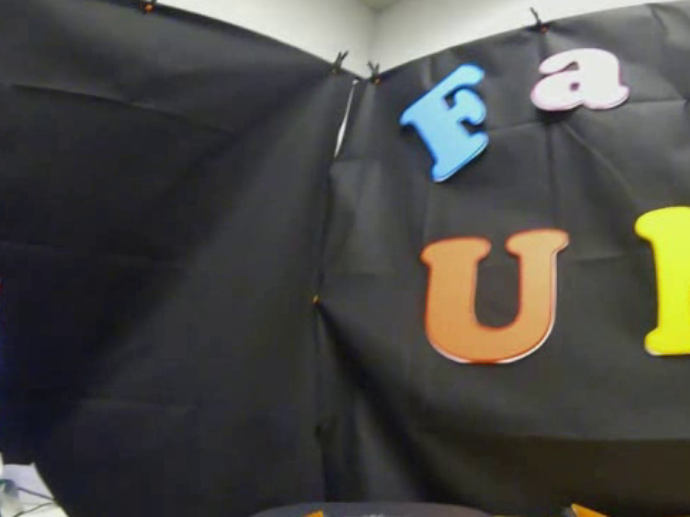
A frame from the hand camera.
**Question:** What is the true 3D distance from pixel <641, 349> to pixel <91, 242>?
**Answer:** 42.2 inches.

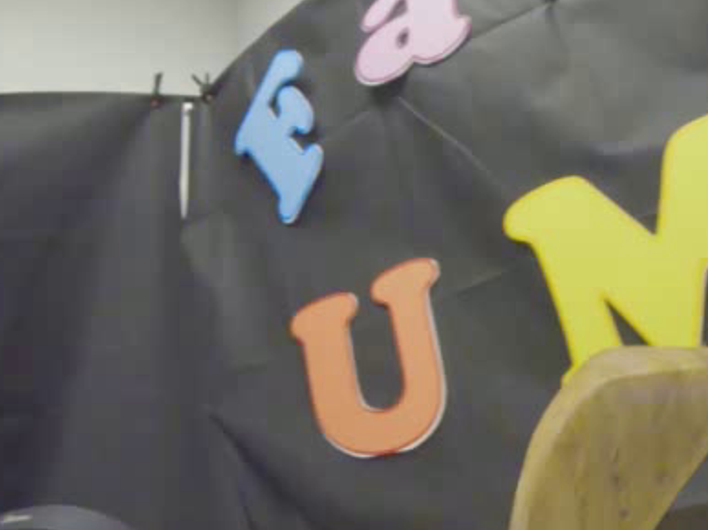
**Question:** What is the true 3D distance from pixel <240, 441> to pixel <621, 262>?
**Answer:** 31.5 inches.

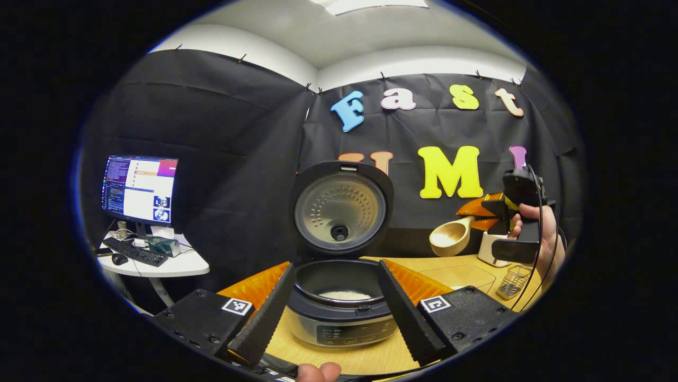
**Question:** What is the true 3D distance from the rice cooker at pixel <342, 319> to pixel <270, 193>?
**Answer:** 35.6 inches.

